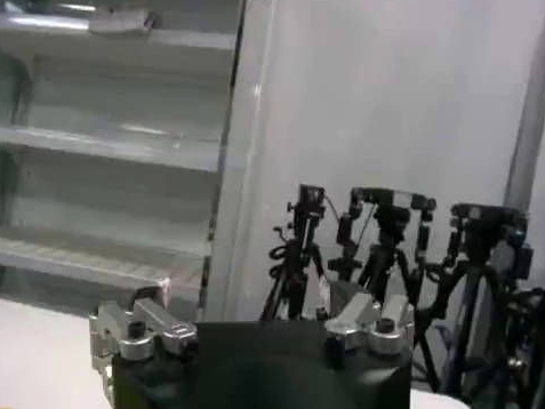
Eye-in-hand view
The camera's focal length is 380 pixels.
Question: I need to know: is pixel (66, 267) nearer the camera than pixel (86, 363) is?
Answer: No

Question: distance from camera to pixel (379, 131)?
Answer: 1.58 m

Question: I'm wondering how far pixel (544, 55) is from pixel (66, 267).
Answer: 1.87 m

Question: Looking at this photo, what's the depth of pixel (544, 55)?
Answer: 1.54 m

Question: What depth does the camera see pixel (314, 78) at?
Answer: 1.56 m

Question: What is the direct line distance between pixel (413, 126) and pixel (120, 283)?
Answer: 1.26 m

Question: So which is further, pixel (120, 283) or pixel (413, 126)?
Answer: Pixel (413, 126)

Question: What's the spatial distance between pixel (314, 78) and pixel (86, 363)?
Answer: 1.37 m

